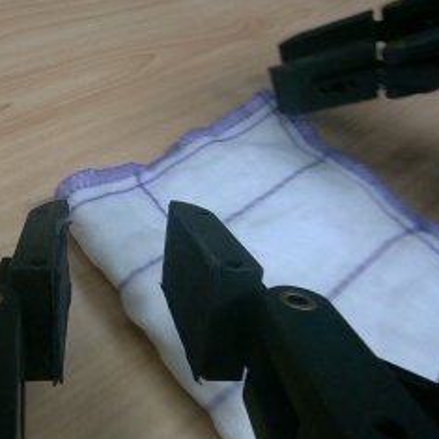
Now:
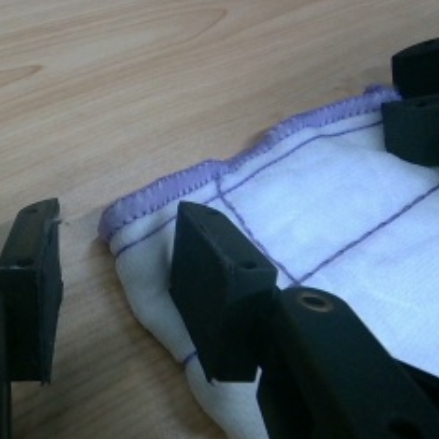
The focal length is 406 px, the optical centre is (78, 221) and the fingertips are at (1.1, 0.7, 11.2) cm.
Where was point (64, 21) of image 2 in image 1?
[27, 70]
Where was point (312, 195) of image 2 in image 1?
[208, 182]
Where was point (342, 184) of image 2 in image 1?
[230, 172]
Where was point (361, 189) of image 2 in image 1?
[244, 175]
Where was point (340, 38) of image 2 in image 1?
[242, 70]
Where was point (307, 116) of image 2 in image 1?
[206, 129]
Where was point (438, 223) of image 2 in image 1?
[300, 196]
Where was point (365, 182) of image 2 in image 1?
[247, 170]
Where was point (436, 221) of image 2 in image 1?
[299, 194]
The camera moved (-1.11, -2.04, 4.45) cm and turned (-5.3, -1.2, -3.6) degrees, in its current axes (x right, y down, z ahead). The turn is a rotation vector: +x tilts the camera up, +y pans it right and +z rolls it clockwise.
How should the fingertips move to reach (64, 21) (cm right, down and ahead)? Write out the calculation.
Match in image 1: (27, 70)
Lens distortion: small
Without the rotation = (27, 70) rotated by (5.3, 1.2, 3.6) degrees = (45, 23)
Shift in x = 45 - 64 = -19 px
Pixels from centre = 45 - 78 = -33 px
Depth = (focal length * move right - pixels from centre * move ahead) / shift = (406 * (-1.11) - (-33) * 4.45) / (-19) = (-450.66 - (-146.85)) / (-19) = -303.81 / (-19) = 16.0 cm
Right of the camera = (x - centre x) * depth / focal length = (64 - 78) * 16.0 / 406 = -0.6 cm
Down from the camera = (y - centre y) * depth / focal length = (21 - 221) * 16.0 / 406 = -7.9 cm
From the fingertips = (right, down, depth) - fingertips = (-0.6, -7.9, 16.0) - (1.1, 0.7, 11.2) = (-1.7, -8.6, 4.8) cm
Between the fingers? no
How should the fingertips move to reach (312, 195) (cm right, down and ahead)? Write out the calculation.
Match in image 1: (208, 182)
Lens distortion: small
Without the rotation = (208, 182) rotated by (5.3, 1.2, 3.6) degrees = (223, 152)
Shift in x = 223 - 312 = -89 px
Pixels from centre = 223 - 78 = 145 px
Depth = (focal length * move right - pixels from centre * move ahead) / shift = (406 * (-1.11) - 145 * 4.45) / (-89) = (-450.66 - 645.25) / (-89) = -1095.91 / (-89) = 12.3 cm
Right of the camera = (x - centre x) * depth / focal length = (312 - 78) * 12.3 / 406 = 7.1 cm
Down from the camera = (y - centre y) * depth / focal length = (195 - 221) * 12.3 / 406 = -0.8 cm
From the fingertips = (right, down, depth) - fingertips = (7.1, -0.8, 12.3) - (1.1, 0.7, 11.2) = (6.0, -1.5, 1.1) cm
Between the fingers? no
